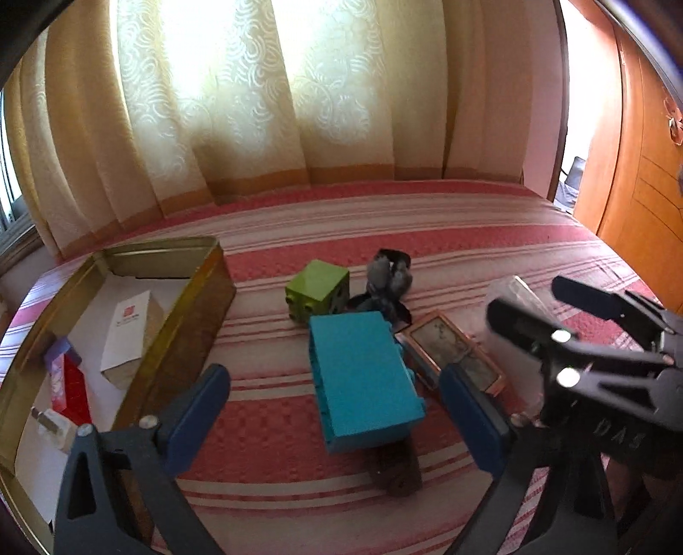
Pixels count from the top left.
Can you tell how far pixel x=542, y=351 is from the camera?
Roughly 76 millimetres from the viewpoint.
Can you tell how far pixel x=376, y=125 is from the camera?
Roughly 345 millimetres from the viewpoint.
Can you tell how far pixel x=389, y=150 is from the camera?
Roughly 385 millimetres from the viewpoint.
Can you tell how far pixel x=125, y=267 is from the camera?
Roughly 228 millimetres from the viewpoint.
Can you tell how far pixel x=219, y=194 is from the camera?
Roughly 382 millimetres from the viewpoint.
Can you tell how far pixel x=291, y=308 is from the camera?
Roughly 183 millimetres from the viewpoint.
